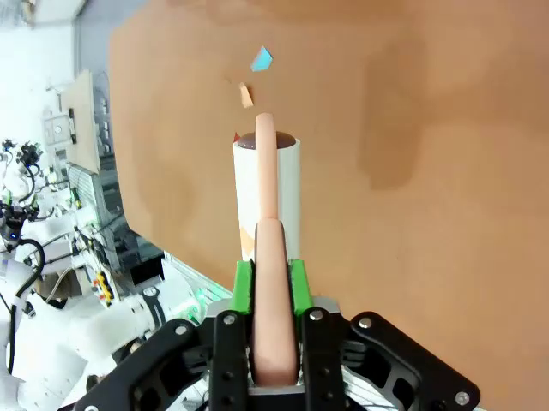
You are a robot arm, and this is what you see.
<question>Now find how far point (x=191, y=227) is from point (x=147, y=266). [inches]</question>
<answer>76.1 in.</answer>
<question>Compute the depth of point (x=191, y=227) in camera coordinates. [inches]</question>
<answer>24.1 in.</answer>
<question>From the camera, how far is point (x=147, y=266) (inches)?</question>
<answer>90.5 in.</answer>
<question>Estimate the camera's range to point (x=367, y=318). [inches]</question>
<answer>4.2 in.</answer>
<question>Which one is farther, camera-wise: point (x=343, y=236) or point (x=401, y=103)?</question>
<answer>Point (x=343, y=236).</answer>
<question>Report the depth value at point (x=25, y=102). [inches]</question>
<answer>128.7 in.</answer>
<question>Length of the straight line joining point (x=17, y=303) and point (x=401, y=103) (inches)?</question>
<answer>41.4 in.</answer>
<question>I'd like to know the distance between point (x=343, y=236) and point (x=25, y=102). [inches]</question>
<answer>197.2 in.</answer>
